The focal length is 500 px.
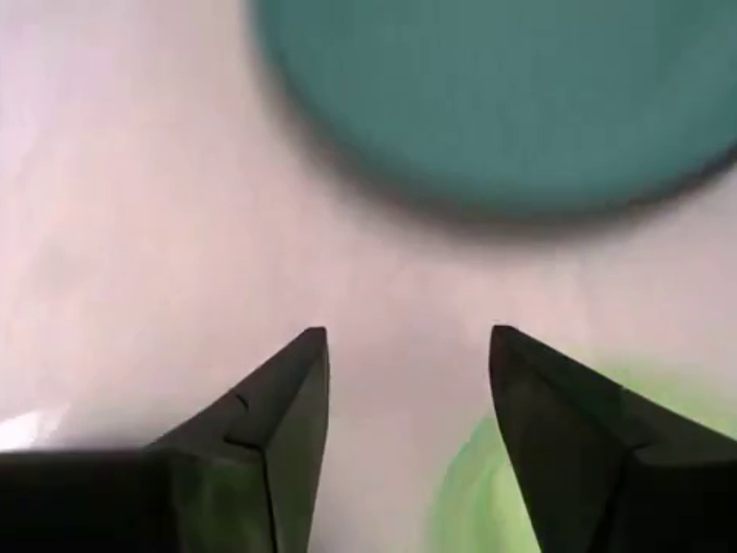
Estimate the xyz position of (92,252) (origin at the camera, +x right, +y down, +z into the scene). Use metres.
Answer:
(-0.146, -0.013, 0.259)

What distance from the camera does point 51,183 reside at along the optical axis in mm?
267

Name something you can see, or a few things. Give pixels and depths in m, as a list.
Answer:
- green plate (484, 476): 0.220 m

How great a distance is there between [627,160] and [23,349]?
0.310 m

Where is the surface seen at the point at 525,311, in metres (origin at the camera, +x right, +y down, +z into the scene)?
(0.071, 0.016, 0.227)

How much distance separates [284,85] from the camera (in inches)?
10.09

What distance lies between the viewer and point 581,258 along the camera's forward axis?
0.745 ft

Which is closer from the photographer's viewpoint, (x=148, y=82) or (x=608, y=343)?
(x=608, y=343)

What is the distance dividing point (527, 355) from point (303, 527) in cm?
4.8

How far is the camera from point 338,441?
0.230m

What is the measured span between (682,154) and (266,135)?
0.192 metres

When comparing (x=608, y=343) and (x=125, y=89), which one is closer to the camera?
(x=608, y=343)

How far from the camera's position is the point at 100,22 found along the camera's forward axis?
0.276 metres

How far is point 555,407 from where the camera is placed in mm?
76

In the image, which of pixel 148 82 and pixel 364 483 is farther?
pixel 148 82

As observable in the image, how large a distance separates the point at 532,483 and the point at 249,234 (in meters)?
0.194

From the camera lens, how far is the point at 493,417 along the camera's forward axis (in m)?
0.223

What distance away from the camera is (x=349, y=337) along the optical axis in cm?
23.6
